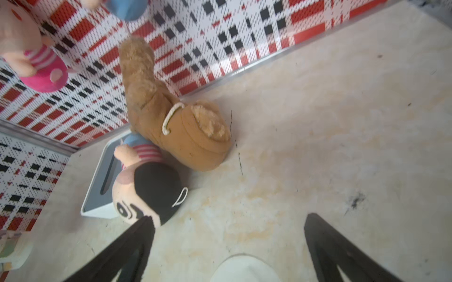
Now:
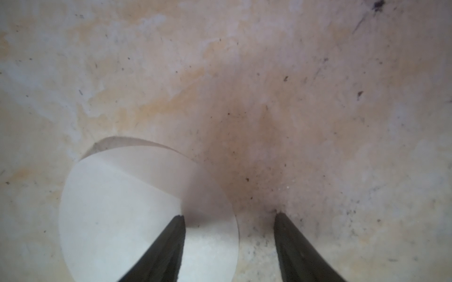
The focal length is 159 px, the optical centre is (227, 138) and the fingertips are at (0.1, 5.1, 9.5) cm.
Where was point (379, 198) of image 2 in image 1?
out of view
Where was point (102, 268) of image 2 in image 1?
out of view
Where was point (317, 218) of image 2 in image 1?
out of view
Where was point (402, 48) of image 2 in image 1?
[373, 227]
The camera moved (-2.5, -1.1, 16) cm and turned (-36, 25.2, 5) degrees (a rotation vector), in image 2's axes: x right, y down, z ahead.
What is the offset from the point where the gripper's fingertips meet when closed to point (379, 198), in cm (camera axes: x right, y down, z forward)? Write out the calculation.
In image 1: out of view, so can't triangulate
Depth ≈ 9.5 cm
Right of the camera ≈ 9.1 cm
Down from the camera ≈ 3.4 cm
Offset = (right, down, depth) - fingertips = (9.1, 3.4, 9.5) - (0.1, 5.1, 9.5) = (9.0, -1.7, 0.0) cm
Would closing now pinch that exact spot? no
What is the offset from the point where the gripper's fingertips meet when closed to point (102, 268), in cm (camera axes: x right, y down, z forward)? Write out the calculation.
In image 1: out of view, so can't triangulate
Depth ≈ 11.1 cm
Right of the camera ≈ -8.8 cm
Down from the camera ≈ 8.5 cm
Offset = (right, down, depth) - fingertips = (-8.8, 8.5, 11.1) - (0.1, 5.1, 9.5) = (-8.9, 3.4, 1.6) cm
Would closing now pinch that exact spot? no
